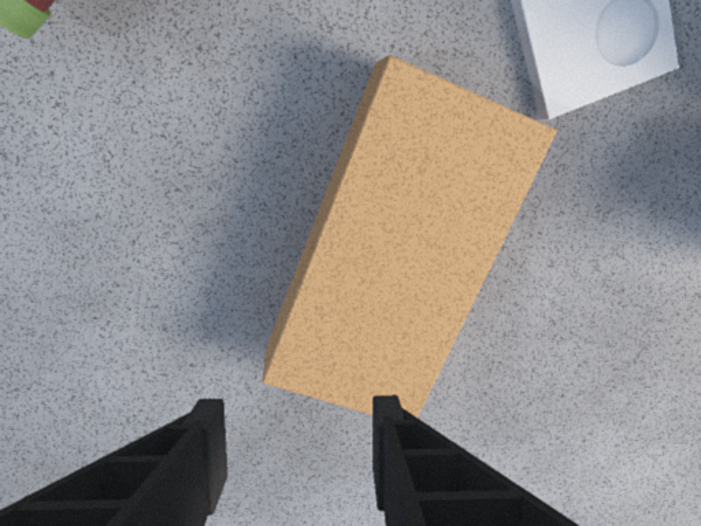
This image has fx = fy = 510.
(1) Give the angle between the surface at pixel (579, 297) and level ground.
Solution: 0 degrees.
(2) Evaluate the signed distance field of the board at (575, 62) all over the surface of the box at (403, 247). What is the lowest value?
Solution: 0.4 inches.
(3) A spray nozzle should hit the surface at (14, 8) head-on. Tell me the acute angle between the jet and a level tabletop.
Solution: 46 degrees.
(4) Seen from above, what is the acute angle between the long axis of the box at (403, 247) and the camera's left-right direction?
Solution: 68 degrees.
